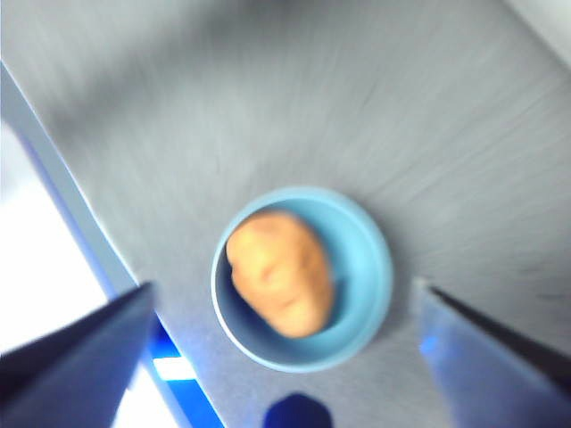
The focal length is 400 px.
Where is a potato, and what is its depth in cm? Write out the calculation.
Position in the image: (281, 272)
Edge pixels: (249, 304), (319, 243)
Span in pixels = sqrt((319 - 249)^2 + (304 - 243)^2) = 93 px
True span: about 6.4 cm
Depth = focal length * true span / span in pixels = 400 * 6.4 / 93 = 27.5 cm
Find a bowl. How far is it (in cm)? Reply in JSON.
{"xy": [366, 267], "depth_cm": 29.2}
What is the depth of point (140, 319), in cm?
9.8
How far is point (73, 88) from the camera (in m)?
0.383
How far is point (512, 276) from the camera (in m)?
0.307
